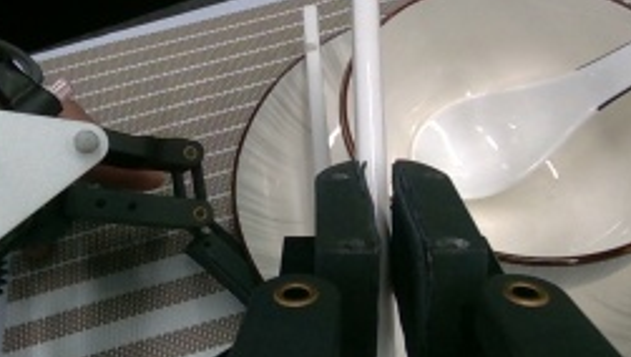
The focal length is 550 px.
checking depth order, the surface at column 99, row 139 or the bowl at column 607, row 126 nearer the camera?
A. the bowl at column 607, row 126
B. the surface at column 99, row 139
B. the surface at column 99, row 139
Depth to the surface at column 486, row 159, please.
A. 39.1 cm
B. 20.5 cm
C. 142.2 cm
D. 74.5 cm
B. 20.5 cm
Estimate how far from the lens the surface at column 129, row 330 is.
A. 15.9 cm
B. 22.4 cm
B. 22.4 cm
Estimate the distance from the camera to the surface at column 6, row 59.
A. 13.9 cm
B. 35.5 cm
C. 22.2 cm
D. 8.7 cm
A. 13.9 cm
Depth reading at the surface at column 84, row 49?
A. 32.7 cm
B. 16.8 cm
A. 32.7 cm
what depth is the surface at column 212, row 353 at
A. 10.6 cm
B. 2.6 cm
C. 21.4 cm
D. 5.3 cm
C. 21.4 cm
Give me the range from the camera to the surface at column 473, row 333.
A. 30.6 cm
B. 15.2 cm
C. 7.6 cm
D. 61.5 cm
C. 7.6 cm
